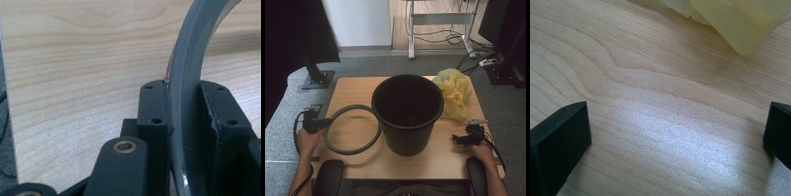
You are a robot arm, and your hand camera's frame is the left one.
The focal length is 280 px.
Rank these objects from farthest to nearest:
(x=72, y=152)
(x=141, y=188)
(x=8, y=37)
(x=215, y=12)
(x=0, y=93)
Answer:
(x=0, y=93), (x=8, y=37), (x=72, y=152), (x=215, y=12), (x=141, y=188)

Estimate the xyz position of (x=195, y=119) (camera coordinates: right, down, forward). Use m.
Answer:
(0.023, 0.008, 0.097)

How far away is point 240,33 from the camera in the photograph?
8.24 inches

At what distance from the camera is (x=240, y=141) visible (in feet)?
0.252

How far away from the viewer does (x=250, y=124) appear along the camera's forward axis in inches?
3.02

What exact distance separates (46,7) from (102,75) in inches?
2.36

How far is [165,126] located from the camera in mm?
82

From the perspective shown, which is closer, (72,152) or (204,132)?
(204,132)

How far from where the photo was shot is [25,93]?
169 millimetres

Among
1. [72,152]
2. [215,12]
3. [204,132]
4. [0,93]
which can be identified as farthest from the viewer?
[0,93]

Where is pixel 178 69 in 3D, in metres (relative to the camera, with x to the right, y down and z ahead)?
(0.018, -0.010, 0.103)

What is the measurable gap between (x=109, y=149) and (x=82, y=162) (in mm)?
85

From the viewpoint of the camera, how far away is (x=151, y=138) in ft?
0.273

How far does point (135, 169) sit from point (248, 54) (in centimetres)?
16.7

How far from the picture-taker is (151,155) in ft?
0.276

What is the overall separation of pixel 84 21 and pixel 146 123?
13.0 cm

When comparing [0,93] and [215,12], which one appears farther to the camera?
[0,93]

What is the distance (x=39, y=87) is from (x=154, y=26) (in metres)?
0.087

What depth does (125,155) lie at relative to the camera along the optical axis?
0.073 meters

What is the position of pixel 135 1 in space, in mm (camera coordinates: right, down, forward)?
(4, -68, 207)

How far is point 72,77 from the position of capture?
0.580ft
